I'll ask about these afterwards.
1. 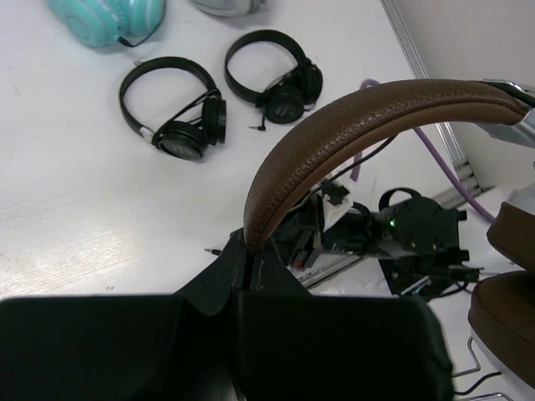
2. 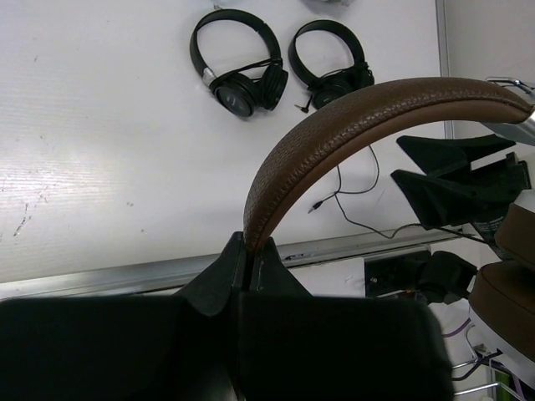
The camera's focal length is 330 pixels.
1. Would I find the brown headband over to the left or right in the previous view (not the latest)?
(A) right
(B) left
(A)
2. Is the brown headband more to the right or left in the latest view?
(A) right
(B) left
(A)
